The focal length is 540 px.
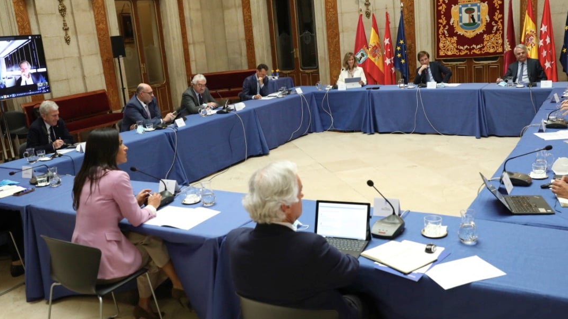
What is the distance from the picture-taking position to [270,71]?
36.3 ft

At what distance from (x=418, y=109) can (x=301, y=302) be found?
5.66 m

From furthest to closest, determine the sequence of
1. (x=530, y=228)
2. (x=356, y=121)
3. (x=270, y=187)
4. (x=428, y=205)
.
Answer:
1. (x=356, y=121)
2. (x=428, y=205)
3. (x=530, y=228)
4. (x=270, y=187)

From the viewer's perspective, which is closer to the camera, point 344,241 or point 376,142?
point 344,241

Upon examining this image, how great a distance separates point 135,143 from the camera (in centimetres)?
523

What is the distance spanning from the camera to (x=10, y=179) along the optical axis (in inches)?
169

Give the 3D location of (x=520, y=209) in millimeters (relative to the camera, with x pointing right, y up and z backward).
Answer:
(1174, -248, -2647)

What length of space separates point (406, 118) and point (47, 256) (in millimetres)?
5176

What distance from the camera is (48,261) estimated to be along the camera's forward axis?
3.47m

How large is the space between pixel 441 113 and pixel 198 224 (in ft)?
16.4

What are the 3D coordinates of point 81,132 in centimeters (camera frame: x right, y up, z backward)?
(-314, 42, -836)

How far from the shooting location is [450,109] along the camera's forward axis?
700cm

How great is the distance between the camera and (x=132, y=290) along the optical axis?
3514mm

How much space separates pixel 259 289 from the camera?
2.00 meters

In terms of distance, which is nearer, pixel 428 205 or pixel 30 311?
pixel 30 311

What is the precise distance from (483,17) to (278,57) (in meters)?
4.14

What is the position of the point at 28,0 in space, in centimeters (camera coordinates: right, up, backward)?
(-366, 228, -777)

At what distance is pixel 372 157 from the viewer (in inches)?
251

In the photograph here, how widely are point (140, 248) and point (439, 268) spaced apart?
1691 millimetres

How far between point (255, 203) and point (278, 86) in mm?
8150

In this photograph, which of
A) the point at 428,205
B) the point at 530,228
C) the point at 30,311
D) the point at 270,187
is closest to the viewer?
the point at 270,187

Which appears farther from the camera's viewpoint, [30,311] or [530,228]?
[30,311]

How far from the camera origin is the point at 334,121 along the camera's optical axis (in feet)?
26.1
